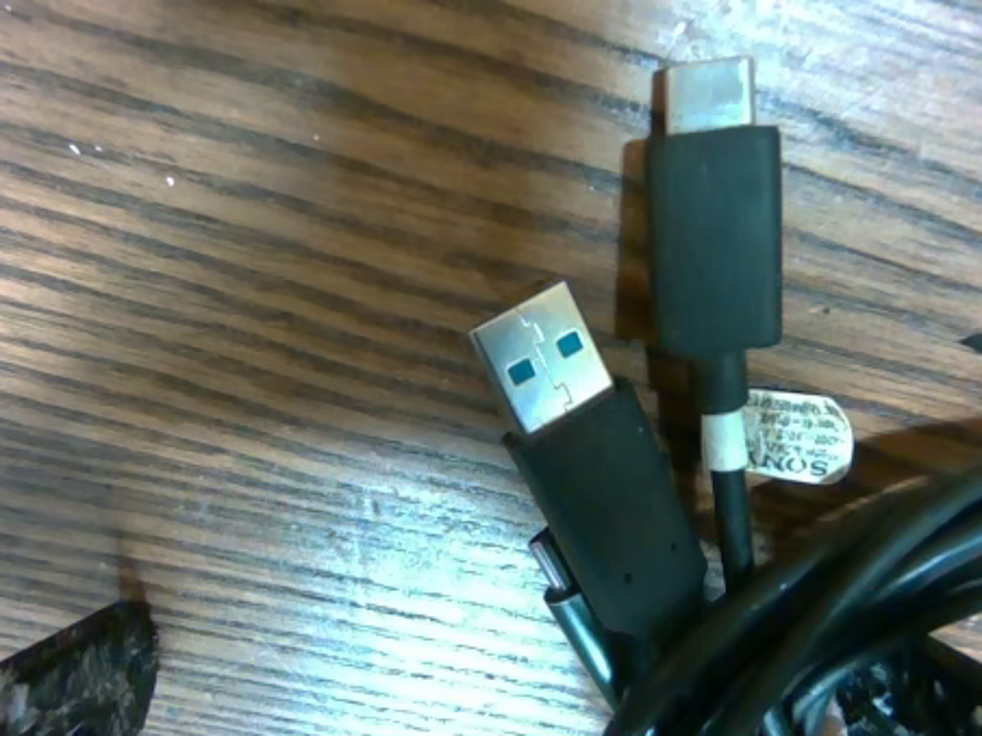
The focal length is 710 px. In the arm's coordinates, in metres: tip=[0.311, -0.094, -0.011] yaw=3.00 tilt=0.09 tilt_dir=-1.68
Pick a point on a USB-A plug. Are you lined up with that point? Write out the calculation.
USB-A plug: pixel (550, 372)
Going straight down, the gripper lands at: (493, 638)
Offset right in the image: about 0.005 m
Offset up in the image: about 0.040 m
Image right, in the arm's axes = (cos(yaw), sin(yaw)) = (cos(3.00), sin(3.00)) = (-0.990, 0.141)
Image up, in the arm's axes = (-sin(yaw), cos(yaw)) = (-0.141, -0.990)
Move = offset right * image right + offset up * image up = 0.005 * (-0.990, 0.141) + 0.040 * (-0.141, -0.990) = (-0.011, -0.039) m
Goal = tip + move = (0.311, -0.094) + (-0.011, -0.039) = (0.300, -0.133) m
Distance to move = sqrt((-0.011)^2 + (-0.039)^2) = 0.041 m
Lined up (within 0.02 m)? 0.041 >= 0.02, so no
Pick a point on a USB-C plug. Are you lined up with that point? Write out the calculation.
USB-C plug: pixel (711, 196)
Going straight down, the gripper lands at: (493, 638)
Offset right in the image: about 0.021 m
Offset up in the image: about 0.059 m
Image right, in the arm's axes = (cos(yaw), sin(yaw)) = (cos(3.00), sin(3.00)) = (-0.990, 0.141)
Image up, in the arm's axes = (-sin(yaw), cos(yaw)) = (-0.141, -0.990)
Move = offset right * image right + offset up * image up = 0.021 * (-0.990, 0.141) + 0.059 * (-0.141, -0.990) = (-0.029, -0.055) m
Goal = tip + move = (0.311, -0.094) + (-0.029, -0.055) = (0.282, -0.149) m
Distance to move = sqrt((-0.029)^2 + (-0.055)^2) = 0.062 m
Lined up (within 0.02 m)? 0.062 >= 0.02, so no
